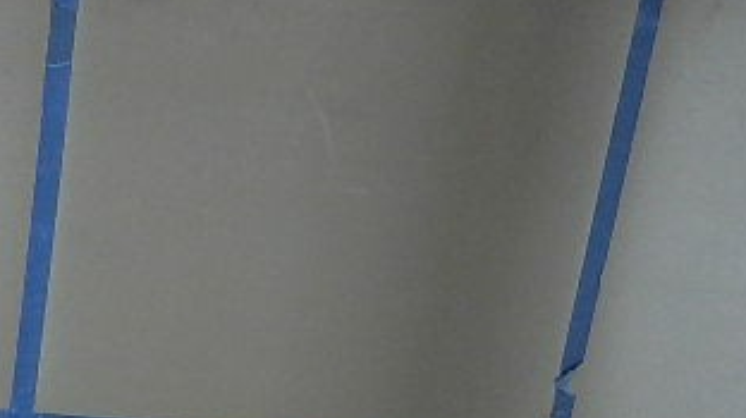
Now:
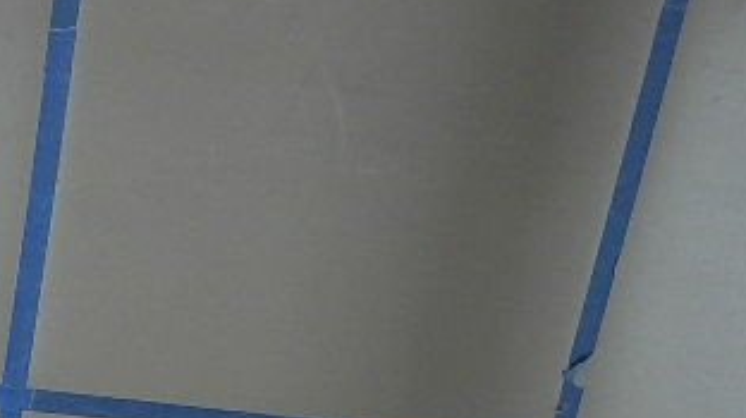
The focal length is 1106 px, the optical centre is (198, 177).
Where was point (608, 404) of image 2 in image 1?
[600, 410]
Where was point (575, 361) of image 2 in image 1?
[566, 369]
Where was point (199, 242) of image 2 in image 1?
[197, 265]
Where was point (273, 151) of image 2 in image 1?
[266, 175]
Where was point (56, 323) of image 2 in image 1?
[60, 349]
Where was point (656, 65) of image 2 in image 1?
[631, 80]
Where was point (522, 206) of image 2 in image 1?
[508, 220]
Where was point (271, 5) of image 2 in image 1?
[258, 35]
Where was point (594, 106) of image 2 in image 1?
[573, 121]
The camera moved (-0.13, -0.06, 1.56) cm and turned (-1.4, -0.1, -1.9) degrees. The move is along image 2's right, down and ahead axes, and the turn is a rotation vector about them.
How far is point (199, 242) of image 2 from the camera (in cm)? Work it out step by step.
In image 1: (197, 265)
Lens distortion: small
Corrected for the turn = (197, 265) rotated by (1.4, 0.1, 1.9) degrees = (196, 238)
Disparity in y = 238 - 242 = -4 px, too small to triangulate
Estimated depth ≈ 45.4 cm
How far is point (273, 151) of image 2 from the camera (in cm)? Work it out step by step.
In image 1: (266, 175)
Lens distortion: small
Corrected for the turn = (266, 175) rotated by (1.4, 0.1, 1.9) degrees = (268, 150)
Disparity in x = 268 - 273 = -5 px, too small to triangulate
Estimated depth ≈ 44.7 cm
